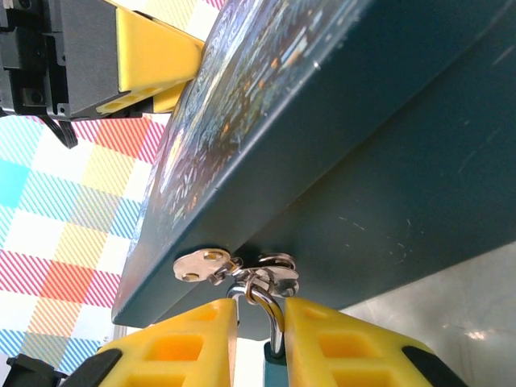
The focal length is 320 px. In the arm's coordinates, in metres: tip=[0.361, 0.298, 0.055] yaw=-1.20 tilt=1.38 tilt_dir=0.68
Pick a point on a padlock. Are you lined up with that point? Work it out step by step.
Padlock: at (274, 323)
Going straight down, the gripper lands at: (259, 314)
Offset right in the image ≈ 0.003 m
Offset up in the image ≈ -0.003 m
Image right, in the arm's axes = (cos(yaw), sin(yaw)) = (cos(-1.20), sin(-1.20)) = (0.362, -0.932)
Image up, in the arm's axes = (-sin(yaw), cos(yaw)) = (0.932, 0.362)
Move = offset right * image right + offset up * image up = 0.003 * (0.362, -0.932) + (-0.003) * (0.932, 0.362) = (-0.002, -0.004) m
Goal = tip + move = (0.361, 0.298) + (-0.002, -0.004) = (0.359, 0.294) m
Distance to move = sqrt((-0.002)^2 + (-0.004)^2) = 0.004 m
Lined up (within 0.02 m)? 0.004 < 0.02, so yes
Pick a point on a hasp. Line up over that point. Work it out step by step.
Hasp: at (270, 270)
Going straight down, the gripper lands at: (259, 314)
Offset right in the image ≈ 0.011 m
Offset up in the image ≈ 0.007 m
Image right, in the arm's axes = (cos(yaw), sin(yaw)) = (cos(-1.20), sin(-1.20)) = (0.362, -0.932)
Image up, in the arm's axes = (-sin(yaw), cos(yaw)) = (0.932, 0.362)
Move = offset right * image right + offset up * image up = 0.011 * (0.362, -0.932) + 0.007 * (0.932, 0.362) = (0.011, -0.008) m
Goal = tip + move = (0.361, 0.298) + (0.011, -0.008) = (0.372, 0.290) m
Distance to move = sqrt(0.011^2 + (-0.008)^2) = 0.014 m
Lined up already (within 0.02 m)? 0.014 < 0.02, so yes
